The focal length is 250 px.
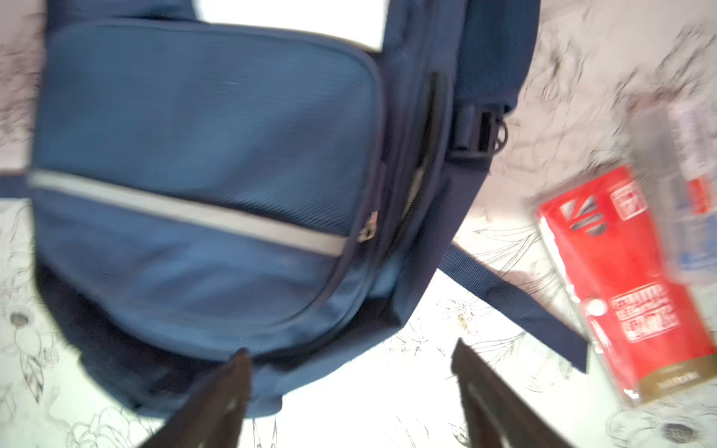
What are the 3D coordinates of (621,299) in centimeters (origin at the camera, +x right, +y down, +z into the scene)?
(21.1, 6.0, 19.7)

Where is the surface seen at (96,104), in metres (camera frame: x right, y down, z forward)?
(-0.170, -0.070, 0.167)

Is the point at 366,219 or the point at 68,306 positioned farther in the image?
the point at 68,306

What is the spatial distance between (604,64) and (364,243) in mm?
249

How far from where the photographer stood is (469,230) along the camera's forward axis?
0.216 metres

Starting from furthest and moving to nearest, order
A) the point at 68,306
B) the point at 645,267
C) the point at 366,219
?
the point at 645,267
the point at 68,306
the point at 366,219

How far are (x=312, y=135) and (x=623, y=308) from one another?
264 mm

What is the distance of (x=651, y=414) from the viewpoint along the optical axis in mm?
200

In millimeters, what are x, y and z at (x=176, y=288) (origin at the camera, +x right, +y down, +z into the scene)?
(-101, 38, 145)

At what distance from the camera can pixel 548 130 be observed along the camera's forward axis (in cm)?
21.1

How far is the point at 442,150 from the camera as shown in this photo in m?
0.155

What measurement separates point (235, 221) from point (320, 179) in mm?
52

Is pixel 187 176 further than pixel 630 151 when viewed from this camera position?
No

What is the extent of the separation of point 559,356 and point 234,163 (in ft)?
0.925

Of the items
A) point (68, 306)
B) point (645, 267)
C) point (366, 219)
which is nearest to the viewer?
point (366, 219)

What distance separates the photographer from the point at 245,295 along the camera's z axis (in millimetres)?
136

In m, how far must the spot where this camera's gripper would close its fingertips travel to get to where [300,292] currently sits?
0.048

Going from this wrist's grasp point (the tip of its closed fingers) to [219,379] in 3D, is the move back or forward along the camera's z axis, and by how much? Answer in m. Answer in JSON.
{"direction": "back", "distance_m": 0.018}

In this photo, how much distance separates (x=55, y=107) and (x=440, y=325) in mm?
325

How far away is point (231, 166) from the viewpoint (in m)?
0.147

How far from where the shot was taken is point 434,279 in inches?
8.60

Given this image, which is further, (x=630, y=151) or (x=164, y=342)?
(x=630, y=151)

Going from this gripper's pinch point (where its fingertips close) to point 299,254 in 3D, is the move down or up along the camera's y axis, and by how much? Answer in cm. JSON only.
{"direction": "up", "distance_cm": 3.2}

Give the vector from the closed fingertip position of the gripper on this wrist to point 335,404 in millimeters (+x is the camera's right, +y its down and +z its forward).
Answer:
(-14, 105, 131)

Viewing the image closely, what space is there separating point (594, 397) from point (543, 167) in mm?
180

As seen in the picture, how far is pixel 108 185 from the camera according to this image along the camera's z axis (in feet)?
0.528

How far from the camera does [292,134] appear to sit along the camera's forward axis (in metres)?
0.143
